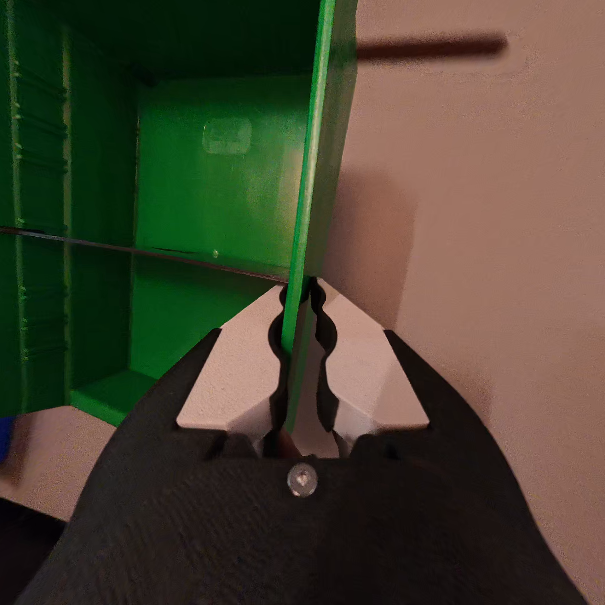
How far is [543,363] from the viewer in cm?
22.9

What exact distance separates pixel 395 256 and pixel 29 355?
0.999 feet

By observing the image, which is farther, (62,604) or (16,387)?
(16,387)

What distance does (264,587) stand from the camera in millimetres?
38

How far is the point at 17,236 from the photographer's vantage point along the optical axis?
165mm

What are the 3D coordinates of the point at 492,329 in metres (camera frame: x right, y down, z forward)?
(0.177, 0.025, 0.236)

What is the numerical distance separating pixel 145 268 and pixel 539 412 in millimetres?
379

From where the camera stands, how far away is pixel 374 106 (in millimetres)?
251

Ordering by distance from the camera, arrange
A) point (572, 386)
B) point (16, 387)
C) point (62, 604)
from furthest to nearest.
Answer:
point (572, 386), point (16, 387), point (62, 604)

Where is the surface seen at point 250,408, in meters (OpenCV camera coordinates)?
(-0.014, 0.028, 0.066)

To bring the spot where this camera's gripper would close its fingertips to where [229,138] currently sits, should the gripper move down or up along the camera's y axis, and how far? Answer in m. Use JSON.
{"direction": "up", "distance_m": 0.109}

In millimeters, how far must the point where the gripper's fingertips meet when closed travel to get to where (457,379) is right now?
195

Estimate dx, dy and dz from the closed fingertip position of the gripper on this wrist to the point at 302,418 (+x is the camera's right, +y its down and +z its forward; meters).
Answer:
(0.000, 0.139, 0.120)

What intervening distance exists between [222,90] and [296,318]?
192mm

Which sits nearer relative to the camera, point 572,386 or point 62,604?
point 62,604

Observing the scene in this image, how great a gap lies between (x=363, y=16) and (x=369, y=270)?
25.0cm

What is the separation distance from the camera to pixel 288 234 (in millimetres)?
186

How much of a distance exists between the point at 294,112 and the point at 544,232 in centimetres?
23.6

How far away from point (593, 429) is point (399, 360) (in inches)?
11.07

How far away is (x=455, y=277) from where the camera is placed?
24.1 centimetres

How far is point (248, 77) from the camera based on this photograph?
0.181m

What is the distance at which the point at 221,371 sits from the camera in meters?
0.077

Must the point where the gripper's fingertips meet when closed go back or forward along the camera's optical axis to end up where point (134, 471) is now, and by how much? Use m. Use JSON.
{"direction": "back", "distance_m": 0.099}

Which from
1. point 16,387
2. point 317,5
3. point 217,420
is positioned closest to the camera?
point 217,420

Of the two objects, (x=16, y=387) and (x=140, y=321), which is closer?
(x=16, y=387)

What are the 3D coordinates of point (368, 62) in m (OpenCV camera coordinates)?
(0.066, -0.237, 0.251)

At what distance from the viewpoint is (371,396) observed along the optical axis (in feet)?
0.229
